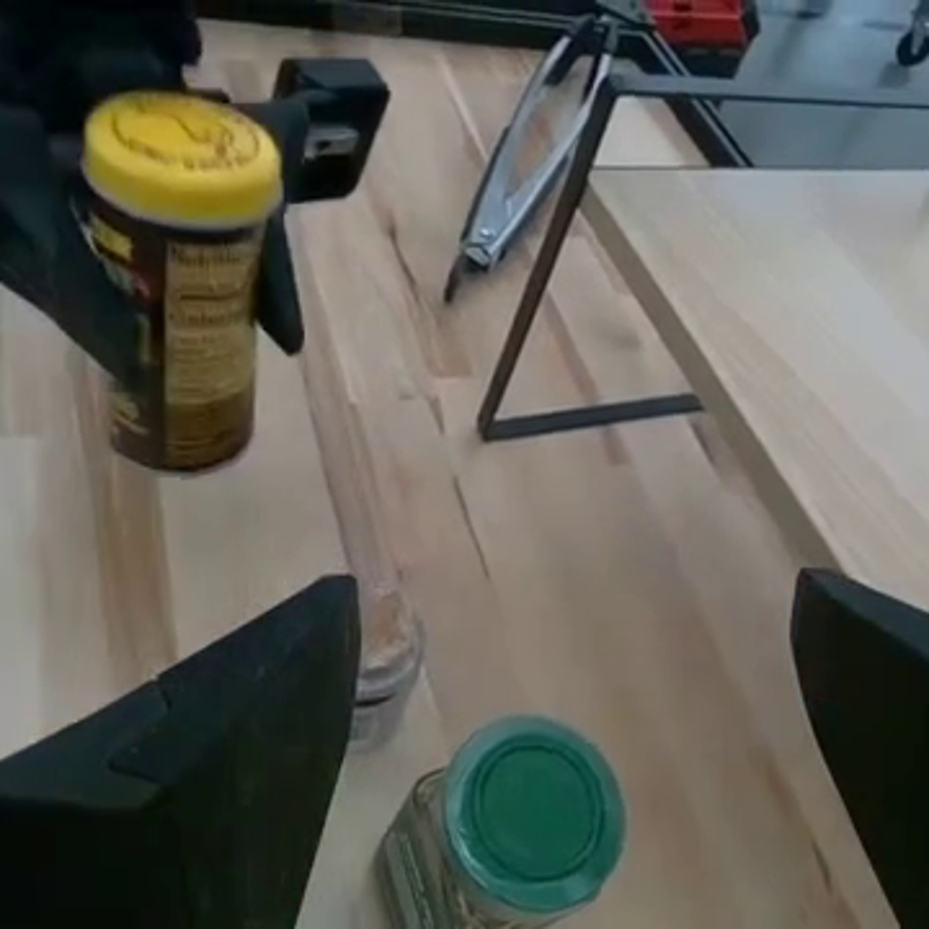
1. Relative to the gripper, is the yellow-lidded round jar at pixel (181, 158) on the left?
yes
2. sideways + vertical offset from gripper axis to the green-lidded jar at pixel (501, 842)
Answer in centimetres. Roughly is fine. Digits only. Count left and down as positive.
(1, 9)
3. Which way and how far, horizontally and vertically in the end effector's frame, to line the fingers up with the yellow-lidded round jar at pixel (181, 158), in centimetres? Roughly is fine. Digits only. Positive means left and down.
(9, -5)
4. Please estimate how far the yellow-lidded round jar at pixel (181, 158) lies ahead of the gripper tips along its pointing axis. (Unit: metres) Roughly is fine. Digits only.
0.13
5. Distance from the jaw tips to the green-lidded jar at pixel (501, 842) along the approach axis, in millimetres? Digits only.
52
